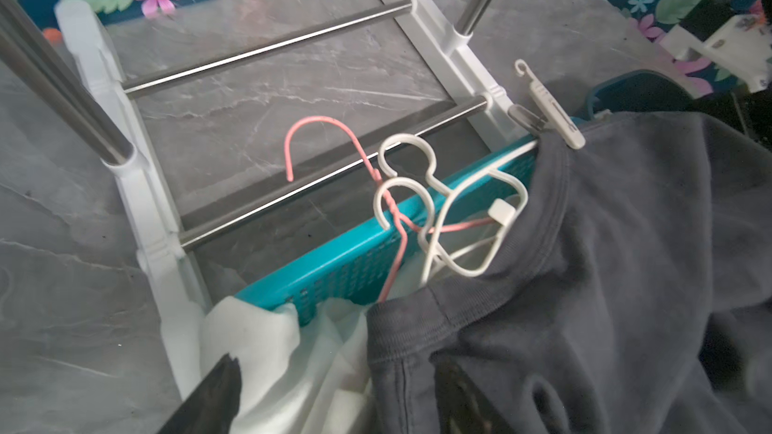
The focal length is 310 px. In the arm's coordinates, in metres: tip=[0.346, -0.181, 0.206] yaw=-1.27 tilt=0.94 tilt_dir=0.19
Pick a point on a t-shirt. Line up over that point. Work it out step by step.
T-shirt: at (625, 332)
Spot straight below the gripper: (318, 367)
Error right in the image ≈ 0.165 m
Error up in the image ≈ 0.016 m
Image right, in the arm's axes = (cos(yaw), sin(yaw)) = (cos(-1.27), sin(-1.27)) = (0.296, -0.955)
Image up, in the arm's axes = (-sin(yaw), cos(yaw)) = (0.955, 0.296)
Move = error right × image right + error up × image up = 0.165 × (0.296, -0.955) + 0.016 × (0.955, 0.296) = (0.064, -0.153) m
Goal = tip + move = (0.346, -0.181) + (0.064, -0.153) = (0.410, -0.334) m
Length of the move = √(0.064² + (-0.153)²) = 0.166 m
Lined up before the move (within 0.02 m)? 0.166 ≥ 0.02, so no
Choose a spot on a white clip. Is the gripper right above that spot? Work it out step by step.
White clip: at (557, 118)
Spot straight below the gripper: (318, 367)
Error right in the image ≈ 0.173 m
Error up in the image ≈ 0.157 m
Image right, in the arm's axes = (cos(yaw), sin(yaw)) = (cos(-1.27), sin(-1.27)) = (0.296, -0.955)
Image up, in the arm's axes = (-sin(yaw), cos(yaw)) = (0.955, 0.296)
Move = error right × image right + error up × image up = 0.173 × (0.296, -0.955) + 0.157 × (0.955, 0.296) = (0.201, -0.119) m
Goal = tip + move = (0.346, -0.181) + (0.201, -0.119) = (0.547, -0.300) m
Length of the move = √(0.201² + (-0.119)²) = 0.234 m
Lined up (within 0.02 m)? 0.234 ≥ 0.02, so no
